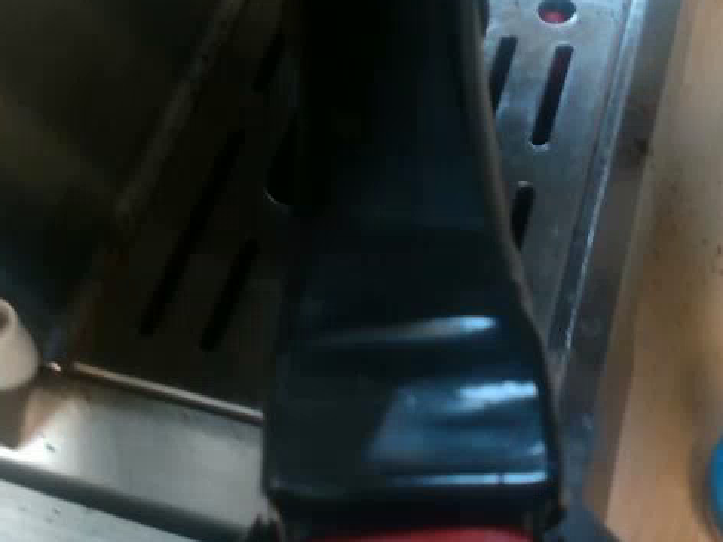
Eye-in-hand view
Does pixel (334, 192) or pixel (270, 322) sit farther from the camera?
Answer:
The farther one is pixel (270, 322).
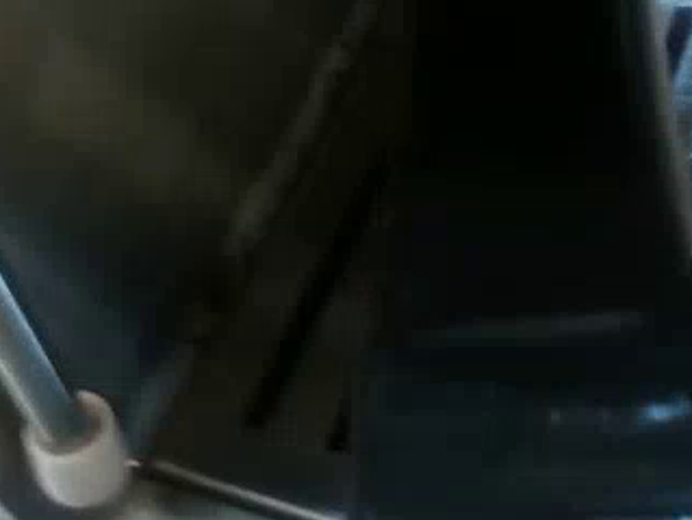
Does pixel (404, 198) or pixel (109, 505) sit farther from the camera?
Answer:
The farther one is pixel (109, 505).
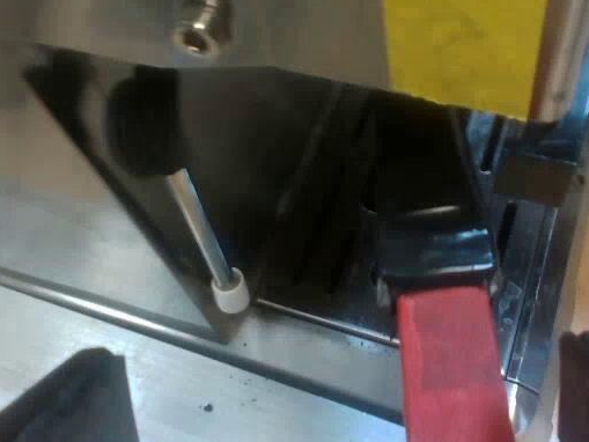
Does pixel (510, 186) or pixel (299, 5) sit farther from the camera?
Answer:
The farther one is pixel (510, 186).
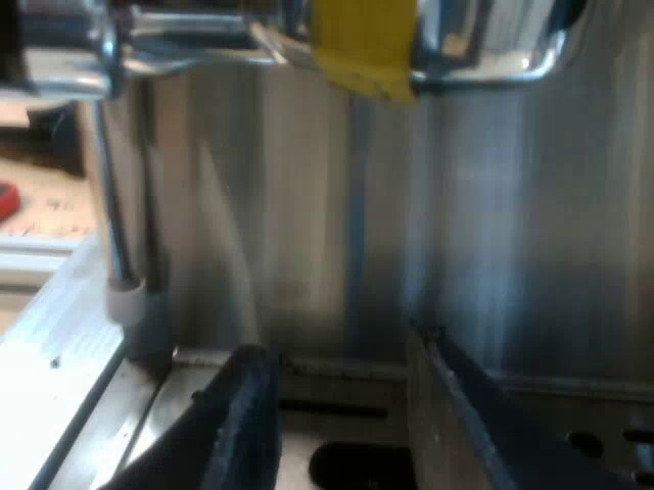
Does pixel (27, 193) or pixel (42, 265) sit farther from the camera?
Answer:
The farther one is pixel (27, 193).
